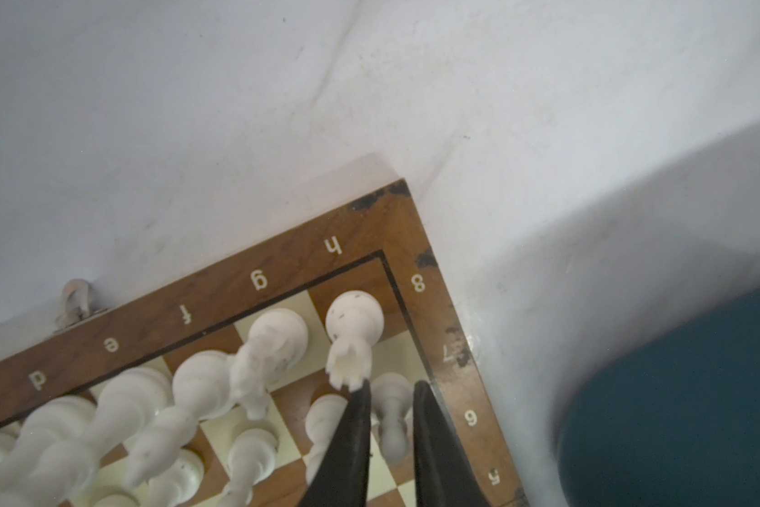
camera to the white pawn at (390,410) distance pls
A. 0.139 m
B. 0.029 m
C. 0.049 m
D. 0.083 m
D. 0.083 m
